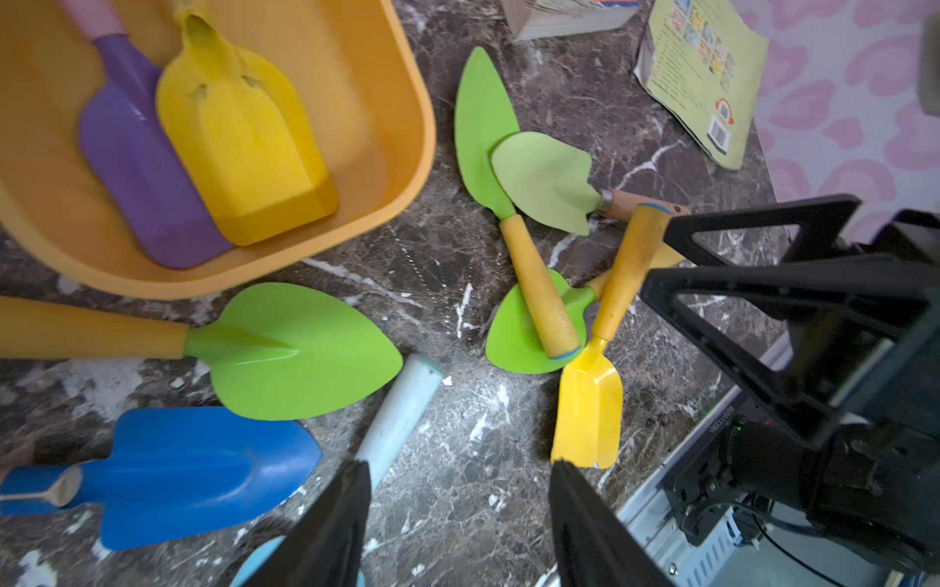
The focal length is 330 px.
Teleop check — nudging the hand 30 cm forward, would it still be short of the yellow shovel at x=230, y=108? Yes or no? no
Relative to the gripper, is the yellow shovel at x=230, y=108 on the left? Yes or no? yes
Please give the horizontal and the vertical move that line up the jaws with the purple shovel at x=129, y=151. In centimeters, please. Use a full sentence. To line the gripper up with the purple shovel at x=129, y=151, it should move 16.1 cm to the left and 7.3 cm up.
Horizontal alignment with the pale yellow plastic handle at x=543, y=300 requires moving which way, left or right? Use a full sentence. To grasp the pale yellow plastic handle at x=543, y=300, the jaws have to slide right.
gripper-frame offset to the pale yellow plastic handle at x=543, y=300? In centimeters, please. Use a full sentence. In the gripper's frame, the offset from the fingertips to the pale yellow plastic handle at x=543, y=300 is 5.8 cm to the right, 2.1 cm down and 14.0 cm forward.
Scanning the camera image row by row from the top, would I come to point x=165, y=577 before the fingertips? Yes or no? No.
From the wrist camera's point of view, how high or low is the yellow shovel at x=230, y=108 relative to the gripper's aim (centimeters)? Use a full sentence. For the arm to point straight at the yellow shovel at x=230, y=108, its up/down shift in the gripper's own frame is 9.0 cm up.
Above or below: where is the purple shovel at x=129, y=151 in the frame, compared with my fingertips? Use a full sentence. In the frame, the purple shovel at x=129, y=151 is above the fingertips.
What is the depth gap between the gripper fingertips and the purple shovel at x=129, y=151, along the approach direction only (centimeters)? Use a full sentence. To be level with the purple shovel at x=129, y=151, the gripper must still advance 10.9 cm.
